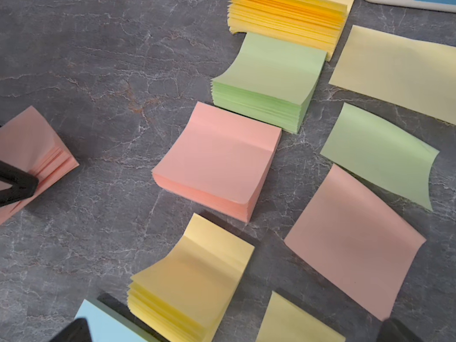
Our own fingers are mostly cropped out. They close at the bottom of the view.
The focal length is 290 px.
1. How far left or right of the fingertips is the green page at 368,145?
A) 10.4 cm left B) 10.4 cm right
B
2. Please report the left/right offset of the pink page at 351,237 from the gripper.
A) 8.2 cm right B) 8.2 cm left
A
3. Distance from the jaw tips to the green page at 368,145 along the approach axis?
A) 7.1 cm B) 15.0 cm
B
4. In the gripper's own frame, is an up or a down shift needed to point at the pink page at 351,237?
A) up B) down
B
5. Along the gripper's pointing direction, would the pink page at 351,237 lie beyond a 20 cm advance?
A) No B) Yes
A
